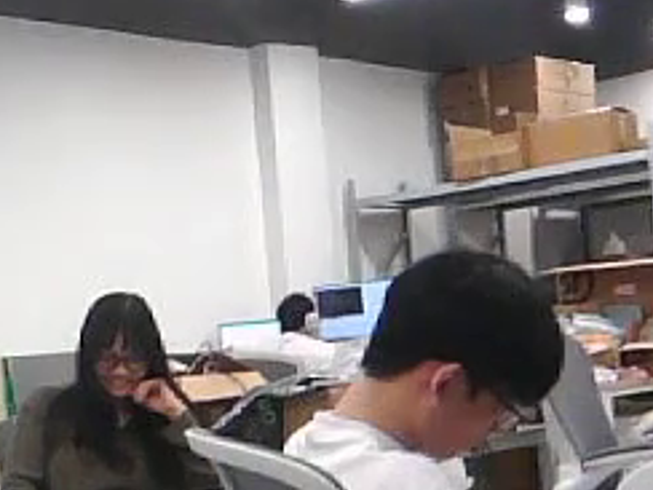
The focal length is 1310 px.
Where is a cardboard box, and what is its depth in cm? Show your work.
Position in the image: (598, 132)
Edges: (521, 146), (637, 126)
Span in the image = √((637 − 521)² + (146 − 126)²) = 118 px
True span ≈ 58.6 cm
Distance from the camera = focal length × true span / span in the image = 1310 × 58.6 / 118 = 650.6 cm
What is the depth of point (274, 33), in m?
7.147
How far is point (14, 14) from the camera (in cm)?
633.9
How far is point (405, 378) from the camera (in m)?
1.744
